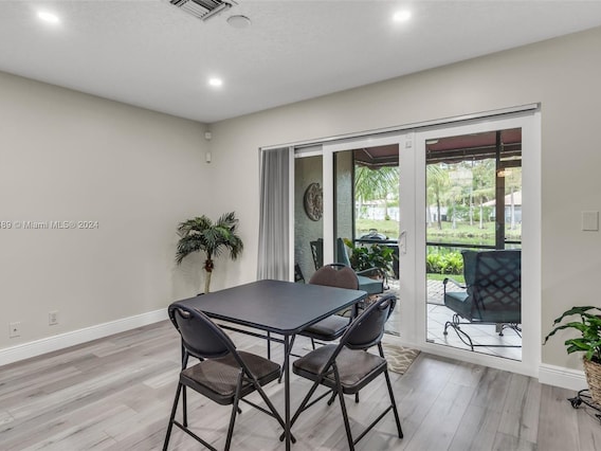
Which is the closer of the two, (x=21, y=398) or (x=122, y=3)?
(x=122, y=3)

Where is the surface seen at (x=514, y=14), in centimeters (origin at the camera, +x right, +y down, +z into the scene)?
(142, -139, 232)

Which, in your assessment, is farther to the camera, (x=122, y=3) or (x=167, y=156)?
(x=167, y=156)

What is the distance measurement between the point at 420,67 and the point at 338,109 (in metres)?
0.94

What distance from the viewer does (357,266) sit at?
383 centimetres

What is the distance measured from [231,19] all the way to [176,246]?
3.08 meters

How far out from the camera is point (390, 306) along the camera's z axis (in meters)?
2.01

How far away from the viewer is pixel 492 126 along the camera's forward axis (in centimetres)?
299

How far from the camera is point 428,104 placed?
126 inches

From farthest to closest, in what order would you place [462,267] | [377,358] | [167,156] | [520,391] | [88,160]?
[167,156] > [88,160] > [462,267] > [520,391] > [377,358]

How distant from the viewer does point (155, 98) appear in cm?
393

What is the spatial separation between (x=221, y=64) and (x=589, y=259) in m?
3.27

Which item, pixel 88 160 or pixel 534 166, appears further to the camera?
pixel 88 160

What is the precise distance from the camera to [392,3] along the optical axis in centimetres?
220

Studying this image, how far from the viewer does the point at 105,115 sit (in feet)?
12.9

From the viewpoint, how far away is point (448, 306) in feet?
11.0

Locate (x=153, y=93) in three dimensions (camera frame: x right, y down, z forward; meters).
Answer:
(-1.57, -1.41, 3.76)

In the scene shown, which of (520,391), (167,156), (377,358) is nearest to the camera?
(377,358)

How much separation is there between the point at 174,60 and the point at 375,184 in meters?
2.20

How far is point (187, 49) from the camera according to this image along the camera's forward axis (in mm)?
2776

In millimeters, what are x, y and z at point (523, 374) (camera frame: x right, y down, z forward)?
(1821, 1216, 2870)

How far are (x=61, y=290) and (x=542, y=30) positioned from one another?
4.78 metres

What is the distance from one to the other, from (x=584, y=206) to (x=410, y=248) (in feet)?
4.52
